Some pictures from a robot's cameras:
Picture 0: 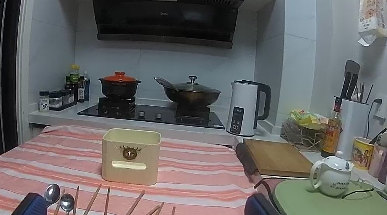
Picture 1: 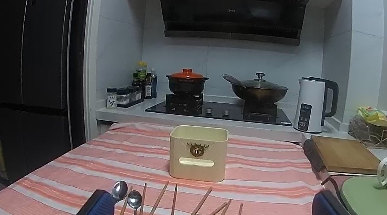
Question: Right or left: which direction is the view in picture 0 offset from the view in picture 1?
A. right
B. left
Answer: A

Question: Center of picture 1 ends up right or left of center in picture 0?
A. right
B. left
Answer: B

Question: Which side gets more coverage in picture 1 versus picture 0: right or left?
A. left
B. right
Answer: A

